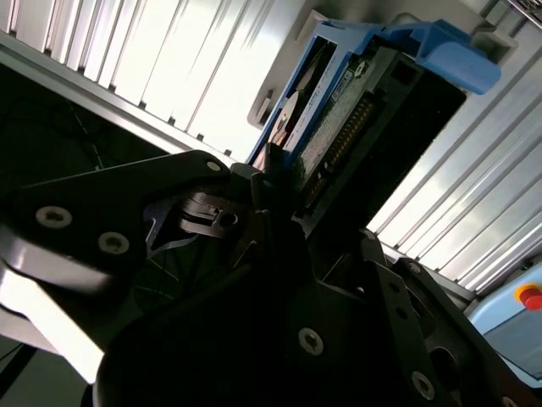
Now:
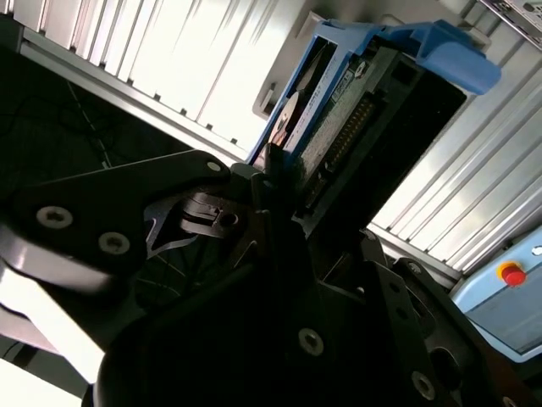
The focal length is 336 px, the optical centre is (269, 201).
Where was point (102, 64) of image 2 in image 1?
[81, 68]
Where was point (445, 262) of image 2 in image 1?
[456, 282]
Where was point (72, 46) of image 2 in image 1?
[47, 48]
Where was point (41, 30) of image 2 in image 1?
[12, 30]
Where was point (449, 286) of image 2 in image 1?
[461, 307]
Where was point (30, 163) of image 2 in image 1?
[22, 167]
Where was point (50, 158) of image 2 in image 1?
[42, 162]
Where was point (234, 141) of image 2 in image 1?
[228, 152]
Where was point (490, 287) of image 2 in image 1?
[507, 310]
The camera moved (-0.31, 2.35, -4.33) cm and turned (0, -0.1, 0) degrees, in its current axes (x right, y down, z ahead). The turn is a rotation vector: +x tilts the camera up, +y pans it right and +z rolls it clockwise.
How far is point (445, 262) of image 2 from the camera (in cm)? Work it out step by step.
Match in image 1: (456, 282)
Lens distortion: small
Without the rotation = (456, 282) rotated by (0, 0.1, 0) degrees = (457, 282)
Disparity in y = 282 - 262 = 20 px
Pixels from centre = 282 - 201 = 81 px
Depth = (focal length * move down - pixels from centre * move ahead) / disparity = (336 * 2.35 - 81 * (-4.33)) / 20 = (789.6 - (-350.73)) / 20 = 1140.33 / 20 = 57.0 cm
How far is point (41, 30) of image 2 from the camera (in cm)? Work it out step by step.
Match in image 1: (12, 30)
Lens distortion: small
Without the rotation = (12, 30) rotated by (0, 0.1, 0) degrees = (13, 30)
Disparity in x = 13 - 41 = -28 px
Pixels from centre = 13 - 269 = -256 px
Depth = (focal length * move right - pixels from centre * move ahead) / disparity = (336 * (-0.31) - (-256) * (-4.33)) / (-28) = (-104.16 - 1108.48) / (-28) = -1212.64 / (-28) = 43.3 cm
